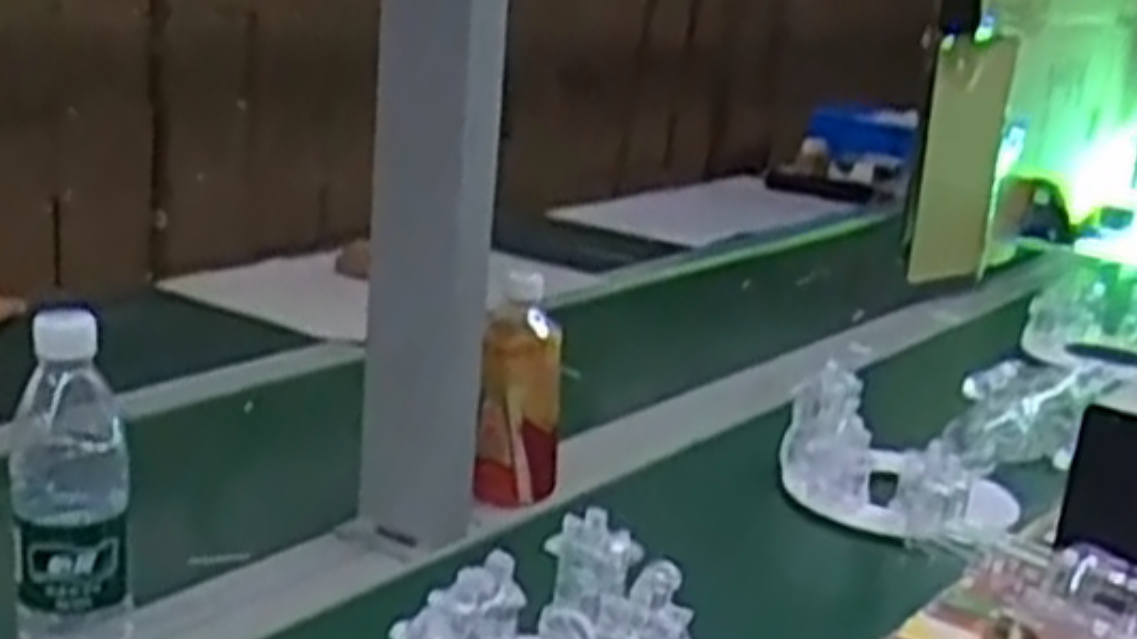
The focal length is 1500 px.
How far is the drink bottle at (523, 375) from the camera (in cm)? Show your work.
Endpoints: (529, 272), (512, 507)
True size ~ 18.6 cm
Size in pixels = sqrt((529 - 512)**2 + (507 - 272)**2) = 236 px
Distance from the camera = focal length * true size / size in pixels = 1500 * 18.6 / 236 = 118.2 cm
